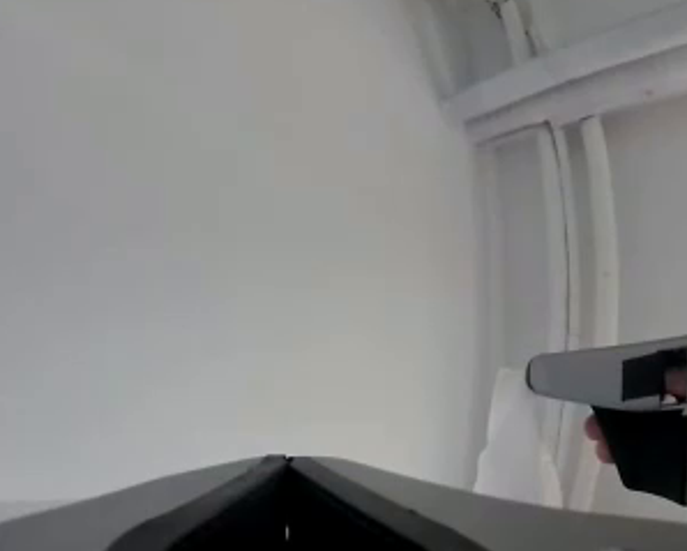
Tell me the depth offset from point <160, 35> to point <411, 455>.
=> Roughly 0.48 meters
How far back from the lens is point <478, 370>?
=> Roughly 1.45 meters
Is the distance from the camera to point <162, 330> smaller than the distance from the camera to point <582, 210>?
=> Yes
